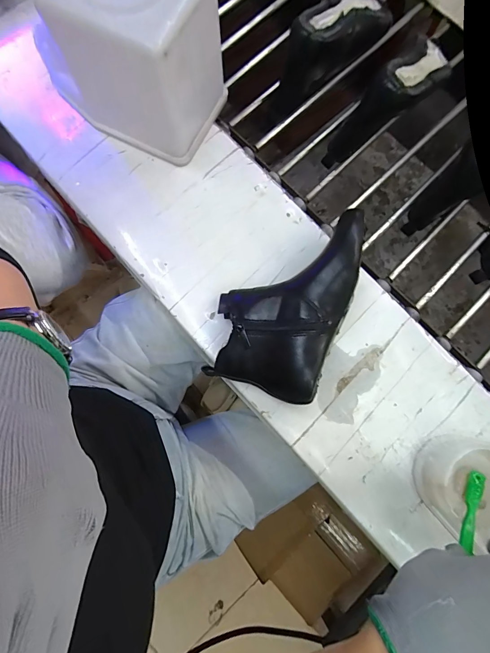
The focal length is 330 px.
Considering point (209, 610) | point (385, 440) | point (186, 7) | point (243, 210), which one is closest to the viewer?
point (186, 7)

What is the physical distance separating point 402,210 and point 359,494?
412mm

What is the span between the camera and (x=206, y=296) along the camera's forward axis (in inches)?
17.50

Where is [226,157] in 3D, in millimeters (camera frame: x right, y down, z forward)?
(-27, -243, 479)

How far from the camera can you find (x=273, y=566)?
80.3cm

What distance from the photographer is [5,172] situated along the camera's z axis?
0.583 metres

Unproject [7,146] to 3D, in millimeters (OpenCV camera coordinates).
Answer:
(-570, -432, 800)

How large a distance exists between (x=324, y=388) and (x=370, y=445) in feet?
0.290

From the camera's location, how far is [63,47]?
37.3 centimetres

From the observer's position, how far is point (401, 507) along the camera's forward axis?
0.402 meters

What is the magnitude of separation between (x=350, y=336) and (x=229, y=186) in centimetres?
26.7

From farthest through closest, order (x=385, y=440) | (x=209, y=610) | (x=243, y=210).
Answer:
(x=209, y=610) → (x=243, y=210) → (x=385, y=440)

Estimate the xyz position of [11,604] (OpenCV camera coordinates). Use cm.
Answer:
(-5.5, 6.5, 7.8)

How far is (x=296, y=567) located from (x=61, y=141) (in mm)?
985

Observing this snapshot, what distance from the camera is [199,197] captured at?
467 mm

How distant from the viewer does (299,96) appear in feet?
1.779

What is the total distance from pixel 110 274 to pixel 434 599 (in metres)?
1.256

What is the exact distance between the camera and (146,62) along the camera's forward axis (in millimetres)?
351

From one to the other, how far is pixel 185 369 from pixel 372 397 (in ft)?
0.948

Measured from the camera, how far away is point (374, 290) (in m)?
0.449

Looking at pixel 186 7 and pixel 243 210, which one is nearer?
pixel 186 7

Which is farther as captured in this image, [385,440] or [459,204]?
[459,204]

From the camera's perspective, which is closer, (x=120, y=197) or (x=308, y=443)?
(x=308, y=443)
